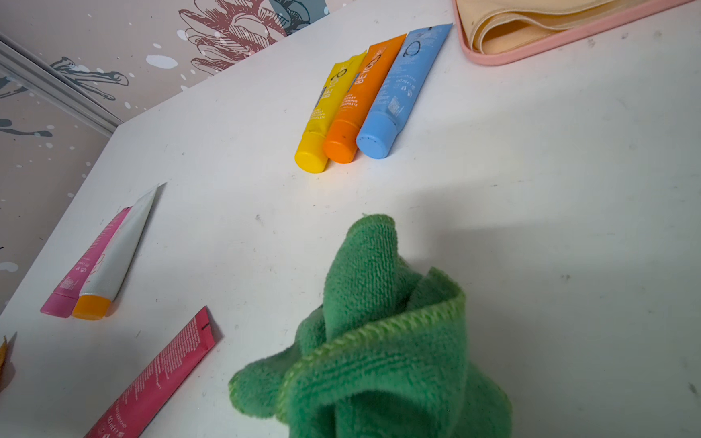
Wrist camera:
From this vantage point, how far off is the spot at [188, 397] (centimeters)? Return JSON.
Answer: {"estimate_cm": 20.0}
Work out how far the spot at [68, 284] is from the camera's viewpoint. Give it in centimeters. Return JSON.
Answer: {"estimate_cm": 32.4}
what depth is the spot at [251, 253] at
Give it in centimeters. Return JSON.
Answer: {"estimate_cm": 22.0}
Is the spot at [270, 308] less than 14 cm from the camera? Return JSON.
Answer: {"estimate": false}
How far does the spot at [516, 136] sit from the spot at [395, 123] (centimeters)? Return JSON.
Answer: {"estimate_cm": 7.7}
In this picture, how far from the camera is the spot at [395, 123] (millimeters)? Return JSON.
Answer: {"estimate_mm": 191}
